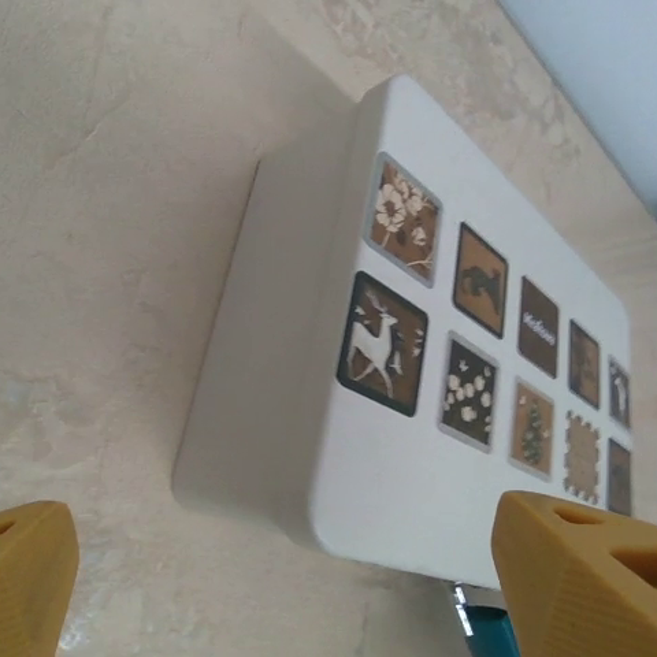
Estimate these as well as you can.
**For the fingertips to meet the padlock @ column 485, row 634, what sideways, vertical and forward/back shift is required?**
Right 9.3 centimetres; down 15.6 centimetres; forward 8.3 centimetres

